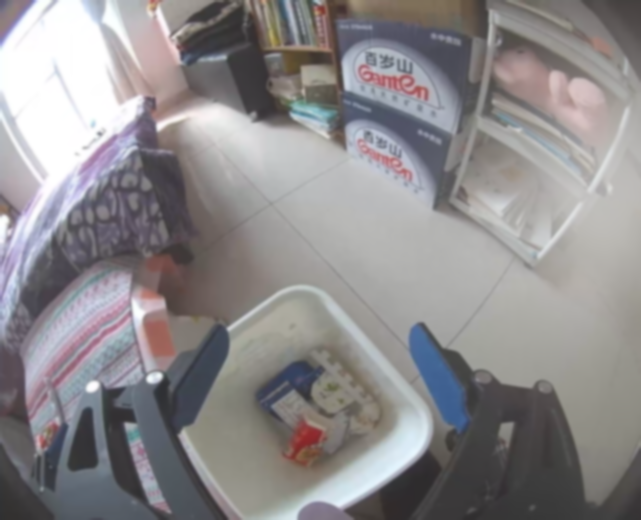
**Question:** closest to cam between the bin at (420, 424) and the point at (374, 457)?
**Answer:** the bin at (420, 424)

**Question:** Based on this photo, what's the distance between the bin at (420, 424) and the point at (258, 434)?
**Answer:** 28.1 centimeters

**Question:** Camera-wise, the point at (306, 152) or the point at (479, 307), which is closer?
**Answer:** the point at (479, 307)

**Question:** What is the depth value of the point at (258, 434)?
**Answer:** 32.6 centimeters

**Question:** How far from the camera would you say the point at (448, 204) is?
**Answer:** 62.7 centimeters

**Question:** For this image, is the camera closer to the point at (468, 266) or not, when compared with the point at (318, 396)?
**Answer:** no

